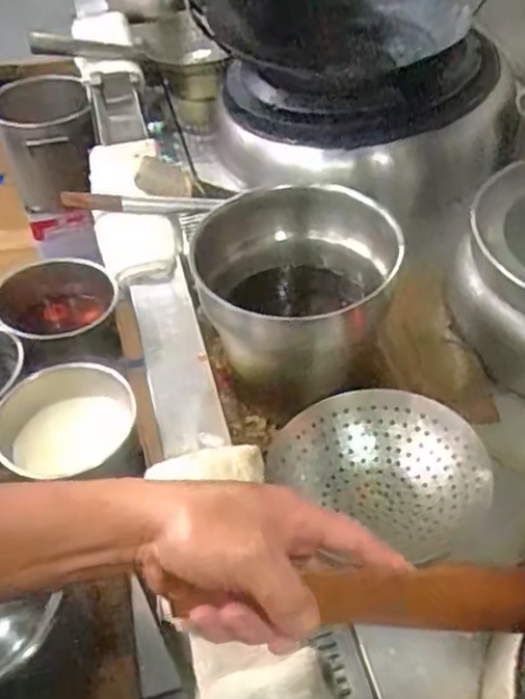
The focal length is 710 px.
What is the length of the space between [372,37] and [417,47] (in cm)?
8.3

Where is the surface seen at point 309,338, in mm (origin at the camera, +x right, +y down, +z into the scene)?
(50, -12, 751)

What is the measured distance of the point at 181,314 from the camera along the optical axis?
3.143 feet

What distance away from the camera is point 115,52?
1.411m

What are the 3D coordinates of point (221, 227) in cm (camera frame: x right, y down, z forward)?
(-4.8, -14.6, 85.5)

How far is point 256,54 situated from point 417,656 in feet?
3.347

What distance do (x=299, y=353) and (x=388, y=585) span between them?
1.299ft

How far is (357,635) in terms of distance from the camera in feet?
2.247

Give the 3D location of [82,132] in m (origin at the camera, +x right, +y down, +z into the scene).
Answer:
(-0.391, -0.474, 1.576)

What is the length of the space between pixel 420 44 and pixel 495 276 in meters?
0.621

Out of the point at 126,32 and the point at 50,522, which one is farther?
the point at 126,32

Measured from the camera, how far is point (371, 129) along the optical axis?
1101mm

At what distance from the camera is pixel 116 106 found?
1321 millimetres

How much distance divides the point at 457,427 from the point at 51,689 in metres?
0.820

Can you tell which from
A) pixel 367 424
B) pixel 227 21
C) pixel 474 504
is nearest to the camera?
pixel 474 504

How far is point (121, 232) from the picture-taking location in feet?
3.715

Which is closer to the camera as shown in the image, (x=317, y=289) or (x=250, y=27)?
(x=317, y=289)

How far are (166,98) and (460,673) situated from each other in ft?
4.084

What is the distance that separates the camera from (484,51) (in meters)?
1.148

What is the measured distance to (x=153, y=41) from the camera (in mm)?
1467

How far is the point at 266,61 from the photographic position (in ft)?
3.969

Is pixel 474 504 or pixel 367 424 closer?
pixel 474 504

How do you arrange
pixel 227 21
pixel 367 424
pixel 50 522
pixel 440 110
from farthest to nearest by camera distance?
pixel 227 21 → pixel 440 110 → pixel 367 424 → pixel 50 522
